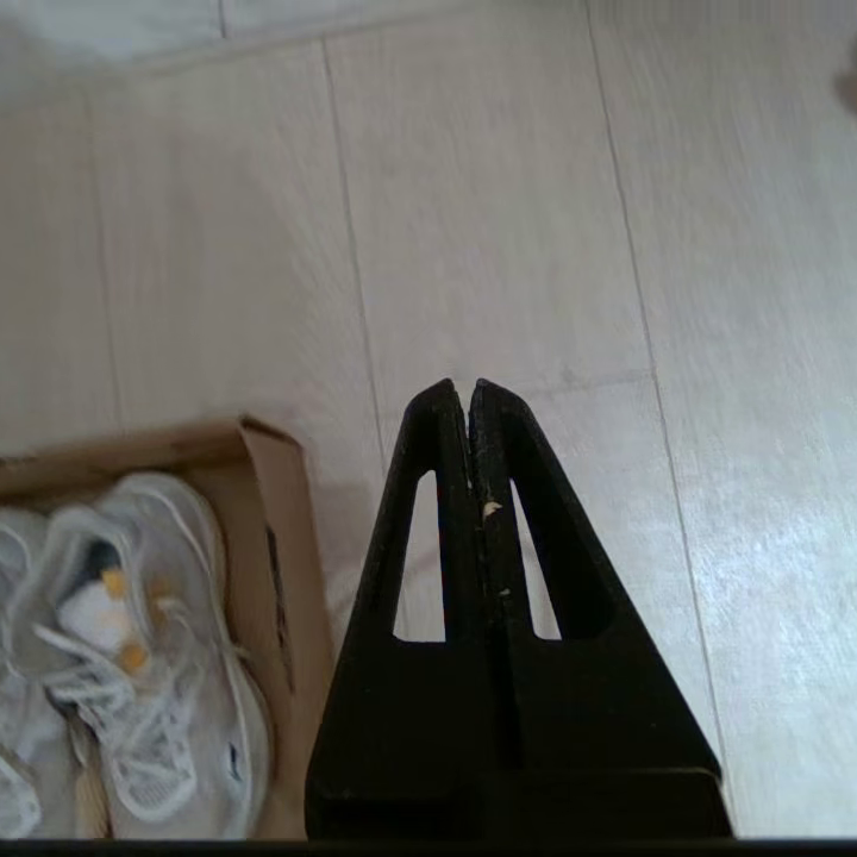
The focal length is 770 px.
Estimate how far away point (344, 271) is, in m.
0.59
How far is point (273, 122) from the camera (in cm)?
61.7
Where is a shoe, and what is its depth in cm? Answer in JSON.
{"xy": [116, 614], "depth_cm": 47.0}
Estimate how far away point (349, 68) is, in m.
0.61
